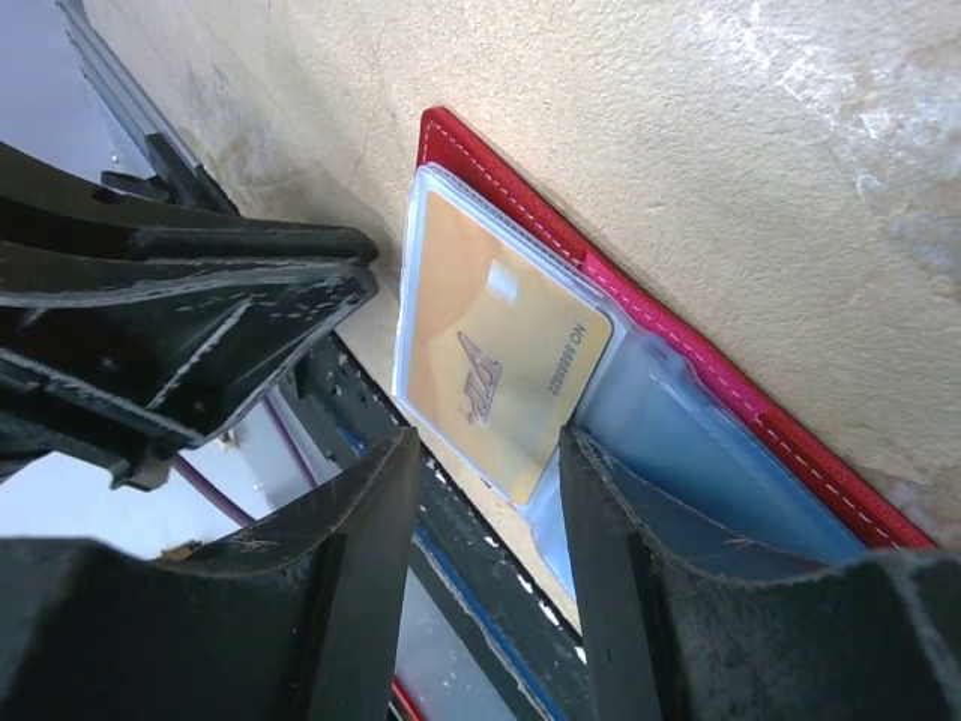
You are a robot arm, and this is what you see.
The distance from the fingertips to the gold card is twenty-five millimetres.
